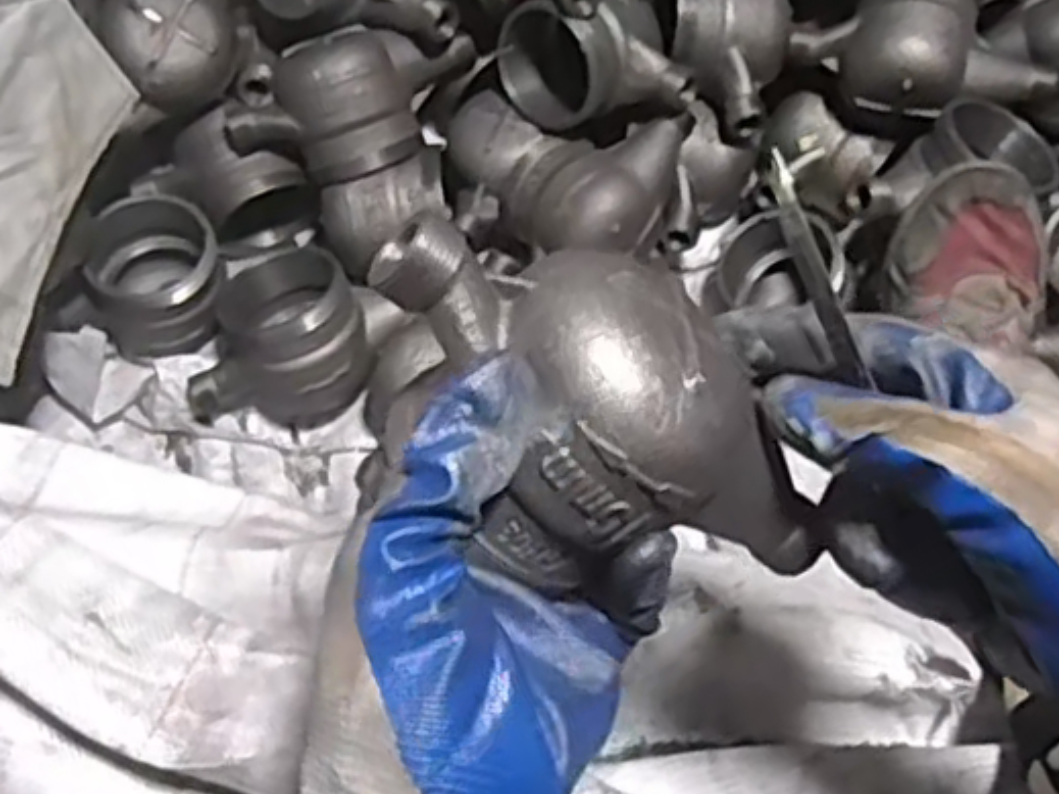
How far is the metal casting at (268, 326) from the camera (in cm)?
72.6
